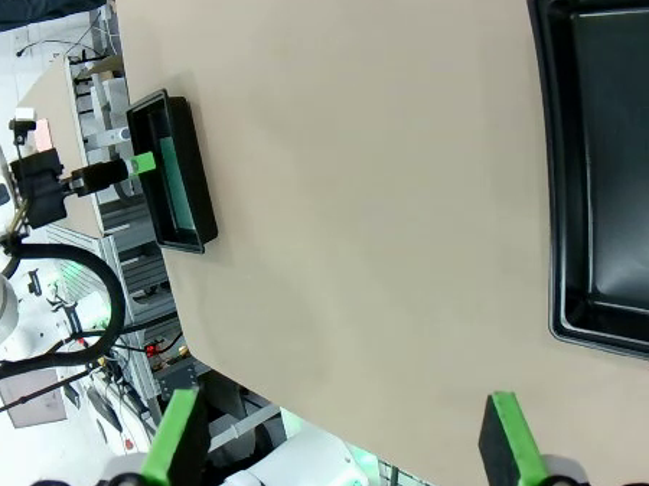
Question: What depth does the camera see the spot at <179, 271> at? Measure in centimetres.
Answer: 71.0 cm

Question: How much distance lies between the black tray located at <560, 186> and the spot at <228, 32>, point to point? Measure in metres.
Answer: 0.346 m

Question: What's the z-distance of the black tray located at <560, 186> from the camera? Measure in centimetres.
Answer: 24.3 cm

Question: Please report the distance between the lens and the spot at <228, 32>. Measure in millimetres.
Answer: 459 mm

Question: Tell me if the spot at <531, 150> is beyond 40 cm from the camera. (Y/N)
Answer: N

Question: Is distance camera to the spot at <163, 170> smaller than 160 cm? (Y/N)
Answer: Y

